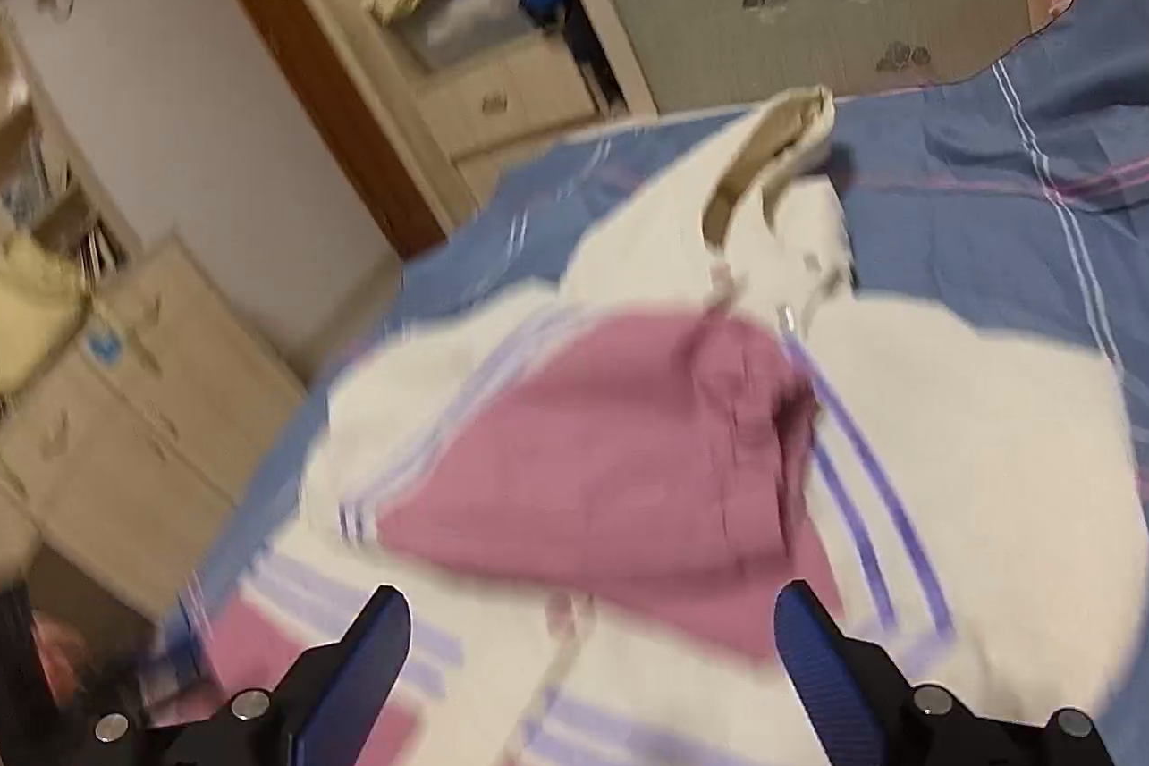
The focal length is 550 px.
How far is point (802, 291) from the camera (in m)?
0.330
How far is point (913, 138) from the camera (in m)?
0.488
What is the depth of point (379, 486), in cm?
35.1
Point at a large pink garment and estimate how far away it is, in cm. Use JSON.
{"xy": [635, 477], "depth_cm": 26.1}
